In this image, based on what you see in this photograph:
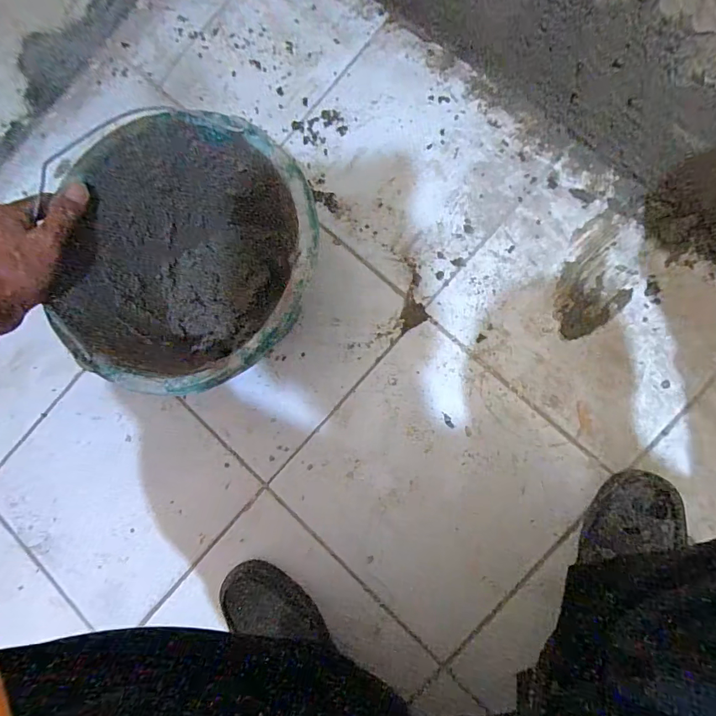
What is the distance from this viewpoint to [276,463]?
541 millimetres

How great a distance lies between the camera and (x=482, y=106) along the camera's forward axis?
54.1 cm

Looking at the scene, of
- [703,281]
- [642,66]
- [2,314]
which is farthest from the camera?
[703,281]

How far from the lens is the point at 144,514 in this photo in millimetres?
564

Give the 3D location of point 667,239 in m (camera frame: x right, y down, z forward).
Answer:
(0.370, -0.142, 0.495)

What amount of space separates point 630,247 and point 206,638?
23.87 inches

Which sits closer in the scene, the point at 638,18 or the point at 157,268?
the point at 638,18

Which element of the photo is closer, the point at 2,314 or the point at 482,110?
the point at 2,314

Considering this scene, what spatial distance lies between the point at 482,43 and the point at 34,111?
64.7cm

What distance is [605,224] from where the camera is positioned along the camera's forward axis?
51.0 centimetres

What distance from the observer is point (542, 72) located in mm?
485

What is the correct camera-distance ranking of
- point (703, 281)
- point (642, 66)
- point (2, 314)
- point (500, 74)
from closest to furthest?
point (2, 314)
point (642, 66)
point (703, 281)
point (500, 74)

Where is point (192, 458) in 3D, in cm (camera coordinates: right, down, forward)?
(-22.1, 13.5, 55.3)

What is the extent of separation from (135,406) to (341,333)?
0.30m

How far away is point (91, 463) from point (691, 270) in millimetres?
821

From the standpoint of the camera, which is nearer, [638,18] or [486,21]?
[638,18]

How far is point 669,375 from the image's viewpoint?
19.09 inches

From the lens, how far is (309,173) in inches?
22.09

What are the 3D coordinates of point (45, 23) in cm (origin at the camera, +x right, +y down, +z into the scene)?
(-41.6, -44.5, 55.0)

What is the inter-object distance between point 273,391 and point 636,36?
1.731ft

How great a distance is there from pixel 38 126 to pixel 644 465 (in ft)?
3.13

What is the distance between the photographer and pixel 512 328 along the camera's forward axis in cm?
51.5

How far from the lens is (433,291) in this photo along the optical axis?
20.92 inches
